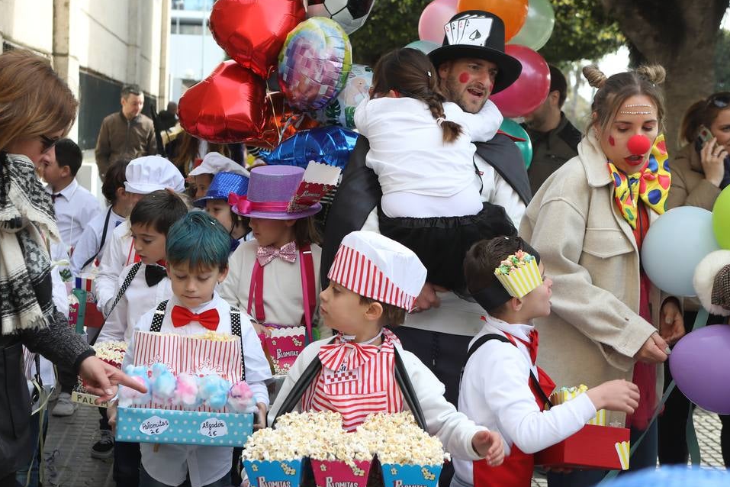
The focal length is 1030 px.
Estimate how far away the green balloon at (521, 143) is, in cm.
554.7
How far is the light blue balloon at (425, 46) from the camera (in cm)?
579.1
